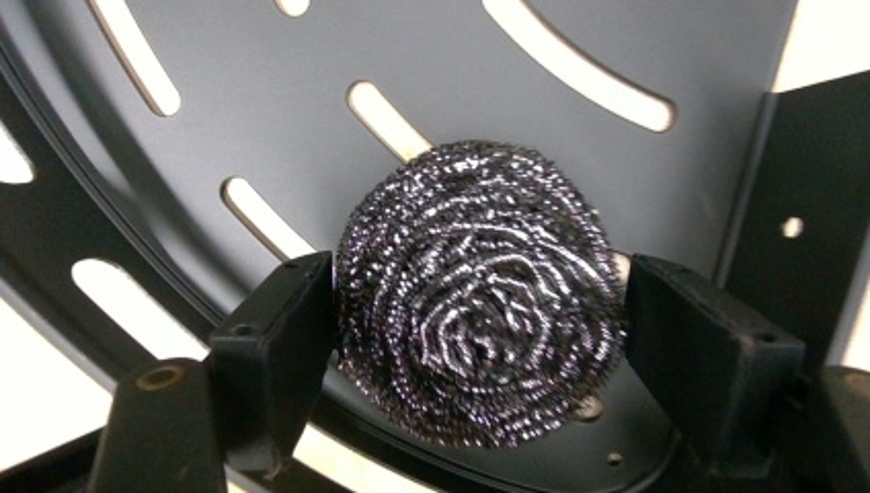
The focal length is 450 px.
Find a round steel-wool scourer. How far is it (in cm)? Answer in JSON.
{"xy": [481, 317], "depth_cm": 7.5}
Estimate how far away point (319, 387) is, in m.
0.083
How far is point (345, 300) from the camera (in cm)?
8.1
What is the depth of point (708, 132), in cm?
11.4
